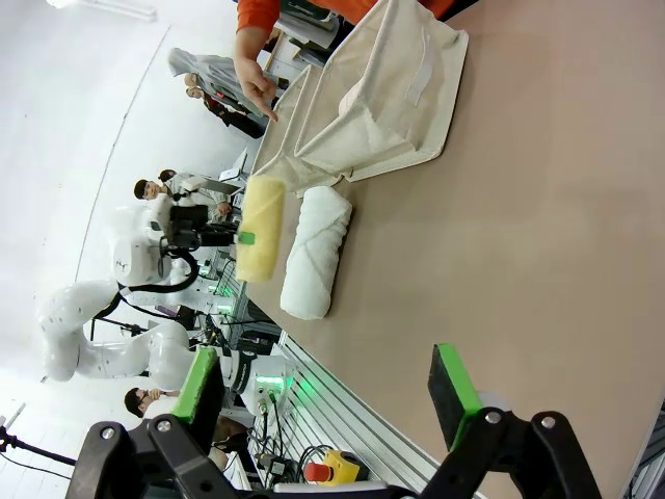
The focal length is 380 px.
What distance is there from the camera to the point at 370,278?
1.737 feet

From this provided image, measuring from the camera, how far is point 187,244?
2.396 feet

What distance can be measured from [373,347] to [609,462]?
0.327 m

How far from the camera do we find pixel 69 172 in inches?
157.39

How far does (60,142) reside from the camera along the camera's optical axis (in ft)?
12.902

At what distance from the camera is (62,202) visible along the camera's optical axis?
3959 millimetres

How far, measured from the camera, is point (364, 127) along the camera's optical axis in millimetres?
440

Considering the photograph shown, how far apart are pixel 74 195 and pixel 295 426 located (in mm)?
4687

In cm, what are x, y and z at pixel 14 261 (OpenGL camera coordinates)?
(-416.2, -4.6, -360.5)

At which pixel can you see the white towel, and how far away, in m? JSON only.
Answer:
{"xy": [318, 255], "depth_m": 0.592}

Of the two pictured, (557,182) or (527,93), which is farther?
(527,93)

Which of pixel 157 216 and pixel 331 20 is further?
pixel 331 20

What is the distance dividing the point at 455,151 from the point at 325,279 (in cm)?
28.7

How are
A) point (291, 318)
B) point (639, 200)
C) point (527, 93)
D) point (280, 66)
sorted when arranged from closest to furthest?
point (639, 200) → point (527, 93) → point (291, 318) → point (280, 66)

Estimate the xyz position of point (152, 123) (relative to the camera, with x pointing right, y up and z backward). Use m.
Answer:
(-2.510, 1.853, -4.534)

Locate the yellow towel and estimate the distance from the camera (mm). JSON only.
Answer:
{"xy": [259, 229], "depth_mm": 728}

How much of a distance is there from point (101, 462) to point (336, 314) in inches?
20.77

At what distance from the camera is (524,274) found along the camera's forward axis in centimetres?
29.7

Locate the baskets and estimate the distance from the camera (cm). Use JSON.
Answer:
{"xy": [383, 93], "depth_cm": 41.0}

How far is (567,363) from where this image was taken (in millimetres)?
234
